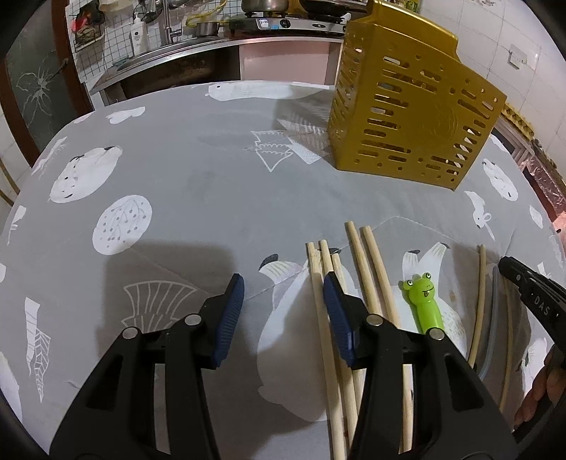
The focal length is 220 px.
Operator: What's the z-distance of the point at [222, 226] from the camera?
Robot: 0.15 metres.
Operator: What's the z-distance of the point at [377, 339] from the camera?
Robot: 0.06 metres.
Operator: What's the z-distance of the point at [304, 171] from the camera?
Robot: 0.18 metres.
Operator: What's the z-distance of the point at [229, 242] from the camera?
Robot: 0.14 metres.
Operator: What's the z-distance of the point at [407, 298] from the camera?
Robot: 0.12 metres.
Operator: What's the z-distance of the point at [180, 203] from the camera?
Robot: 0.16 metres.
